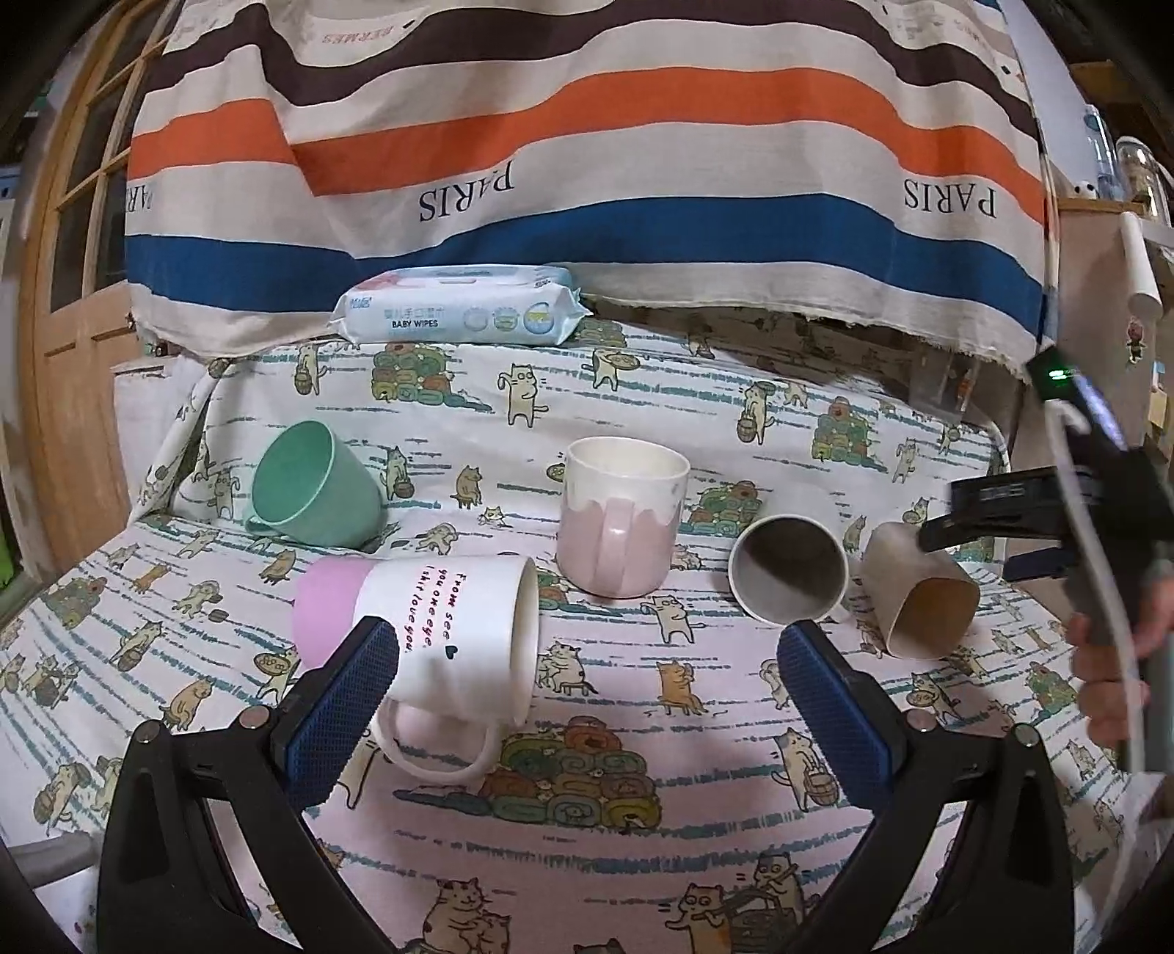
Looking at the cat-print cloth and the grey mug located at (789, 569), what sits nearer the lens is the cat-print cloth.
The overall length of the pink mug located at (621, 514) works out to 4.6 in.
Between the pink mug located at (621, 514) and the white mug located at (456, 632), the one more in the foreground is the white mug.
